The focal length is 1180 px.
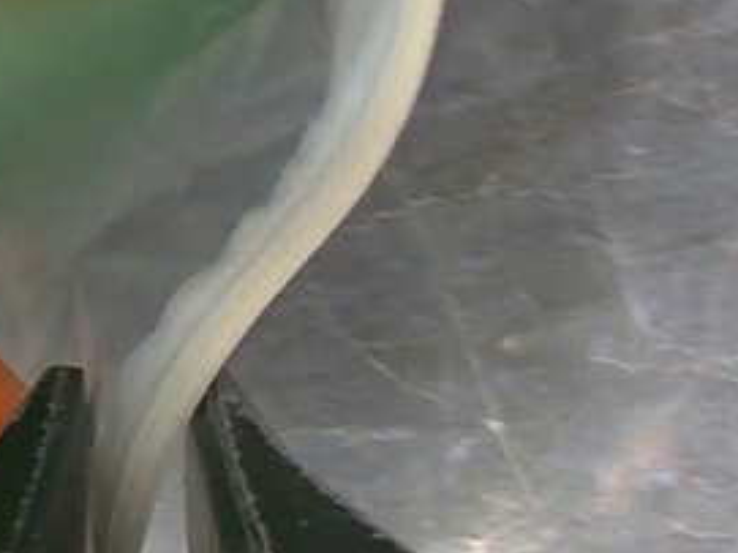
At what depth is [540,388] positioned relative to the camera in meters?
0.239

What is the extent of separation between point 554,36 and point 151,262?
87 mm

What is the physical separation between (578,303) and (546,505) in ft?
0.135

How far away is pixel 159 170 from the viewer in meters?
0.226

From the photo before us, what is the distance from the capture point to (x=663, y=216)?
23.1cm

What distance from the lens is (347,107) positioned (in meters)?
0.229

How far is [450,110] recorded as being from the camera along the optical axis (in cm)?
23.0

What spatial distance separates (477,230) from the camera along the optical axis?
23.4 centimetres

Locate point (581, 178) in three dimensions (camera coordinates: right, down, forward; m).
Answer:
(0.038, -0.018, 0.231)

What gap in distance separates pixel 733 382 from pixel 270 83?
103 millimetres

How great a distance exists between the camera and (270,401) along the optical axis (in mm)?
244

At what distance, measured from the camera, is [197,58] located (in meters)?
0.219

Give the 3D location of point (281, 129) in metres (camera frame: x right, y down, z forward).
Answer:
(-0.018, -0.029, 0.229)

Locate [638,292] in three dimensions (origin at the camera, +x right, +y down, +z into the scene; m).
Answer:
(0.049, 0.003, 0.234)

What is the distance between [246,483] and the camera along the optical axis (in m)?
0.105
